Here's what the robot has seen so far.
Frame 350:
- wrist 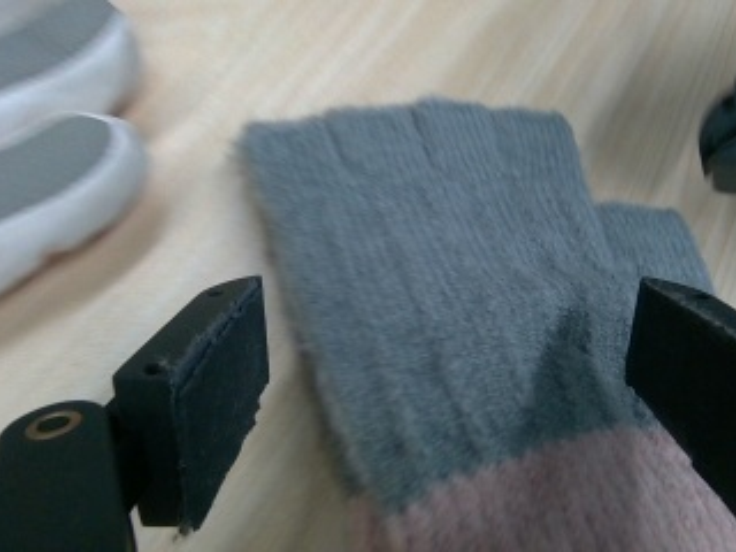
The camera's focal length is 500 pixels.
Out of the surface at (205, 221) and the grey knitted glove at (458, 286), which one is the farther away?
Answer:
surface at (205, 221)
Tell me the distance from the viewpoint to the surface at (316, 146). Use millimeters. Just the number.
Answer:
134
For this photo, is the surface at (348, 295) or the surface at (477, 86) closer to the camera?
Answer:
surface at (348, 295)
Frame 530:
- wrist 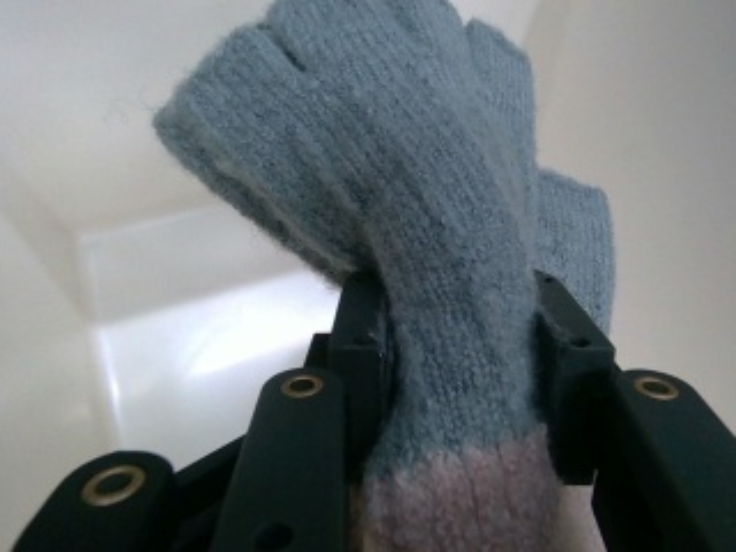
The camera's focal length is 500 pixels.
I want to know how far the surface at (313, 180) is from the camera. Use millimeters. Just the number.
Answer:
86
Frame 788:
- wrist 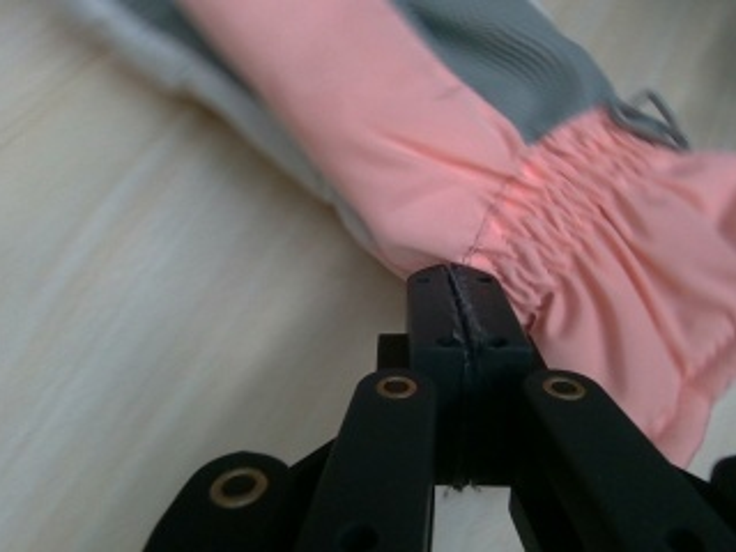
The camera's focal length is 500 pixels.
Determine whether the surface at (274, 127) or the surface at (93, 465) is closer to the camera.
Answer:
surface at (93, 465)
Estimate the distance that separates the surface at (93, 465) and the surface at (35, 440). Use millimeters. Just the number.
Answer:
14
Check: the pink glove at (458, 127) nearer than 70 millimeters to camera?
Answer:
No
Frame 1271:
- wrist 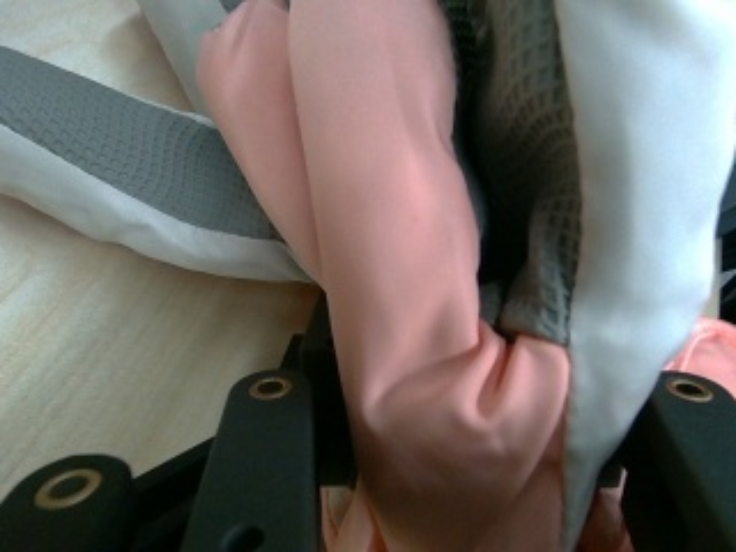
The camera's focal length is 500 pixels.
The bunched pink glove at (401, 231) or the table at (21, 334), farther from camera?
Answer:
table
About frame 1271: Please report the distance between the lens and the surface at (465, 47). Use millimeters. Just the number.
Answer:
69
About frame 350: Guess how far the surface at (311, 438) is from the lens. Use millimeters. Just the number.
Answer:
116
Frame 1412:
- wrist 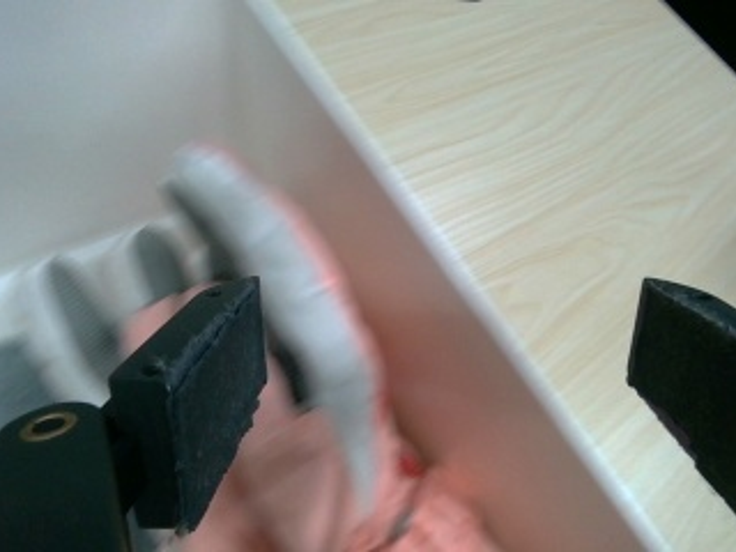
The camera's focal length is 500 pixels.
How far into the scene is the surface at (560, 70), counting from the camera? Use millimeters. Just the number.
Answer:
443
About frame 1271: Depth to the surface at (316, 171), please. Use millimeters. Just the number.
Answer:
69
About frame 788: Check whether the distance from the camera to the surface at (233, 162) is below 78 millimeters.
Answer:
No
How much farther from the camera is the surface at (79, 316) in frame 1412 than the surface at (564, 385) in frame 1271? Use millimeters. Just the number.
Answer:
181
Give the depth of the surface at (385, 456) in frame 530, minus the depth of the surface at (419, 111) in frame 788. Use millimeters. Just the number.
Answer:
-36
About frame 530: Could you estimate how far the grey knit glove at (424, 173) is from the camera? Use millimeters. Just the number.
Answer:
81
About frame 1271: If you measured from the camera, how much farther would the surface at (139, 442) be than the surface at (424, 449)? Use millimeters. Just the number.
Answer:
31
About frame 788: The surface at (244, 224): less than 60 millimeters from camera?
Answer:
No
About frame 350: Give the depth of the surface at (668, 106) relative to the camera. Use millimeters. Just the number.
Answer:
180
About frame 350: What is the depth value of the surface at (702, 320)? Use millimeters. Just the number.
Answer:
72
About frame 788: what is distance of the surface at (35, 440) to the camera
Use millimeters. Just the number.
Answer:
118
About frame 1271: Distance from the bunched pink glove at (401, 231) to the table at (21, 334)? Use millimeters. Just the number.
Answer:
77
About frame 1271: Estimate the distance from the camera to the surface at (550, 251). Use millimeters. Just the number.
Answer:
66
